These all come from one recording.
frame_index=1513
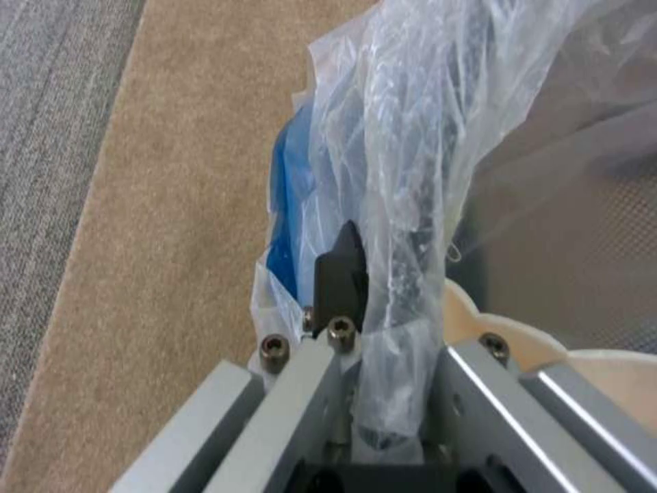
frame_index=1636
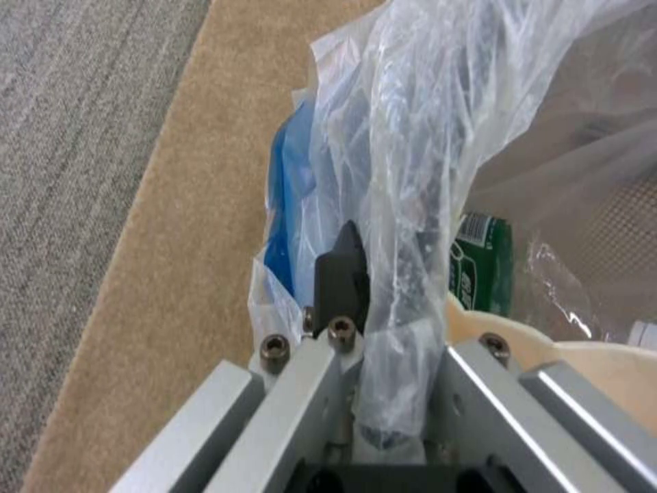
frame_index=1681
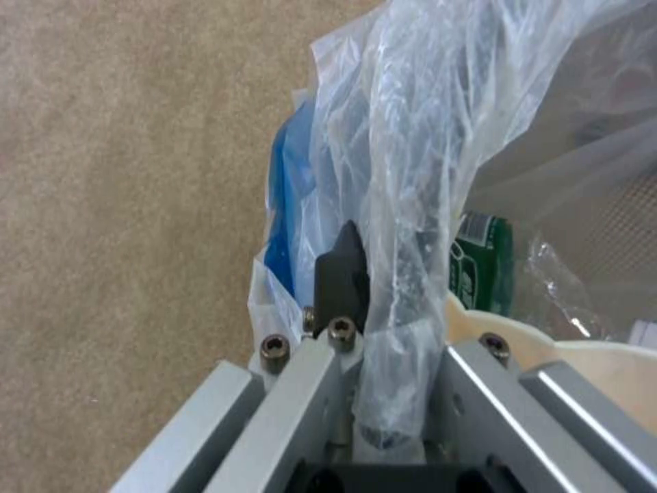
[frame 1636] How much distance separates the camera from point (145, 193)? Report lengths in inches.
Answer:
16.4
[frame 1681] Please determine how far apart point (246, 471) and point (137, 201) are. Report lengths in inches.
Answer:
15.8
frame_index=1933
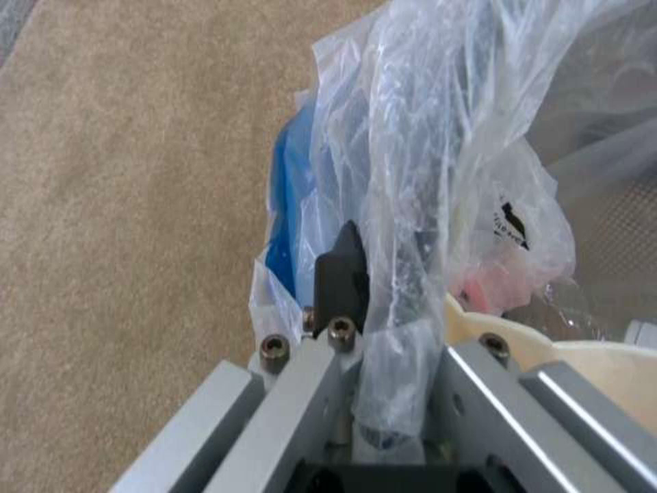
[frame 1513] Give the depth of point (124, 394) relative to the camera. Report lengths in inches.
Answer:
13.8
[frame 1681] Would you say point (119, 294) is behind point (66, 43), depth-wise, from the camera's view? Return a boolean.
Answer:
false
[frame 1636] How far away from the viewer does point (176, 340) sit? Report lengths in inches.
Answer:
14.3
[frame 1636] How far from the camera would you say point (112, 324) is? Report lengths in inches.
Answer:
14.2
